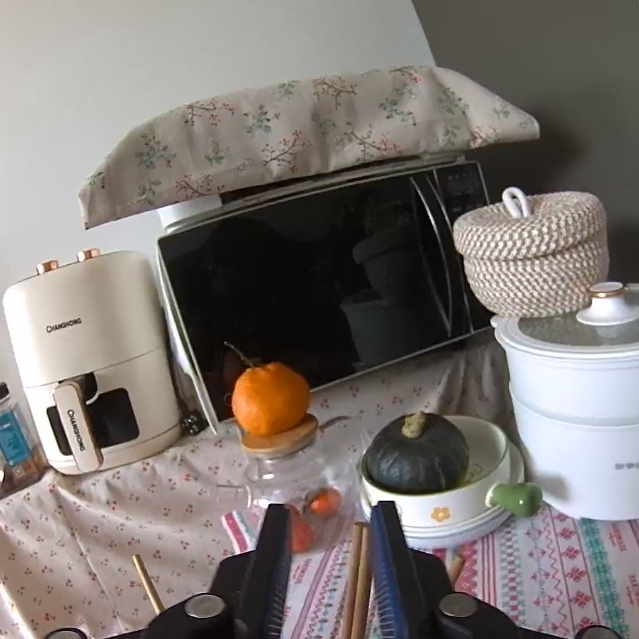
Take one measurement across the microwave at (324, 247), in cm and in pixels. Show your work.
Real size: about 26.8 cm
Edges: (311, 178), (350, 377)
Apparent size = sqrt((350 - 311)^2 + (377 - 178)^2) = 203 px
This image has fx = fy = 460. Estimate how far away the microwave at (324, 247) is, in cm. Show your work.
Depth = focal length * real size / apparent size = 460 * 26.8 / 203 = 60.7 cm
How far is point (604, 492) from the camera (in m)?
0.36
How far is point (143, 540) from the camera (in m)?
0.62
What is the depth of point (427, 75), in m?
0.53
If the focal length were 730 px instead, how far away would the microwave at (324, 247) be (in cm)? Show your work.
Depth = focal length * real size / apparent size = 730 * 26.8 / 203 = 96.4 cm
